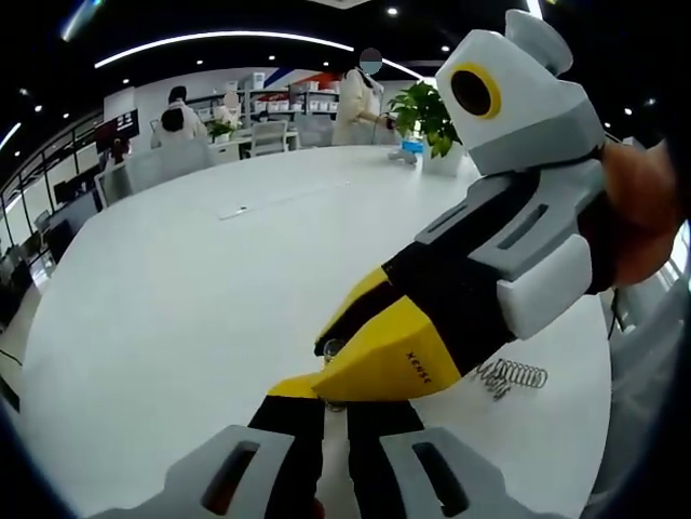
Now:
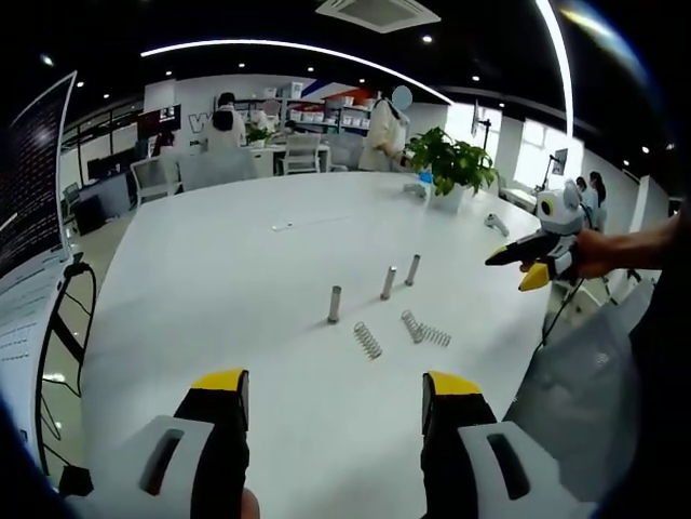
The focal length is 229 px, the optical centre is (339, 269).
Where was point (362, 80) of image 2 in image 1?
[326, 63]
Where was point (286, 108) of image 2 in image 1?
[250, 100]
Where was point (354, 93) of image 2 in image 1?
[319, 77]
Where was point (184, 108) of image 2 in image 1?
[141, 113]
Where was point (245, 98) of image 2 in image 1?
[206, 96]
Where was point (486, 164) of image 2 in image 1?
hidden
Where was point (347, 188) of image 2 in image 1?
[320, 161]
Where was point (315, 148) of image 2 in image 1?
[283, 135]
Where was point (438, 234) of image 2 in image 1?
[450, 201]
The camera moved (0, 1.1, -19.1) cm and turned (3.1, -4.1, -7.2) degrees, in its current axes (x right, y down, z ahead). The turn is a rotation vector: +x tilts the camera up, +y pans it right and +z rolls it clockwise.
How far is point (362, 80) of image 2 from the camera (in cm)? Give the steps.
Same point in image 1: (326, 63)
Lens distortion: too large to triangulate
Depth by eye ≈ 471.9 cm
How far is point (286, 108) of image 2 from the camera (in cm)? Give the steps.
Same point in image 1: (250, 100)
Lens distortion: too large to triangulate
Depth by eye ≈ 449.4 cm
